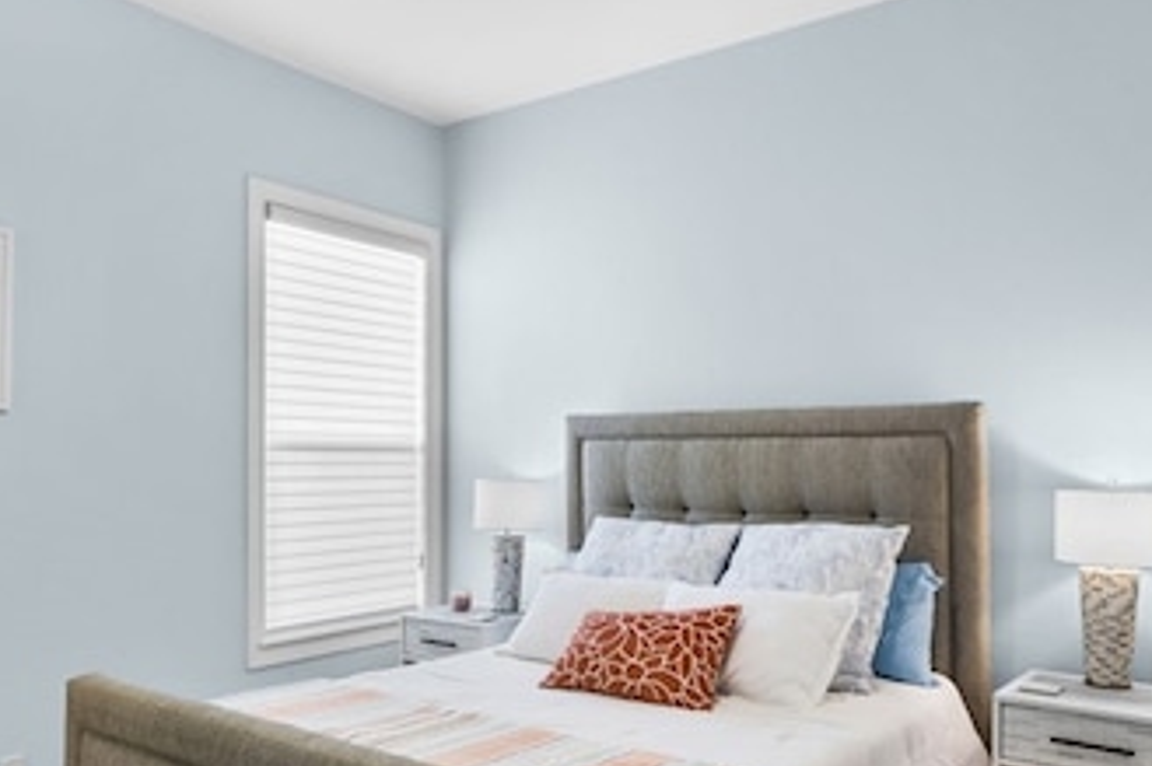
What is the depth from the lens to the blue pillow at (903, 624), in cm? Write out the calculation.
Opposite edges: (919, 561), (901, 684)
Real span across the line of sight ≈ 37.1 cm
Apparent span = sqrt((919 - 901)^2 + (684 - 561)^2) = 124 px
Focal length ≈ 1010 px
Distance from the camera = focal length * real span / apparent span = 1010 * 37.1 / 124 = 302.2 cm
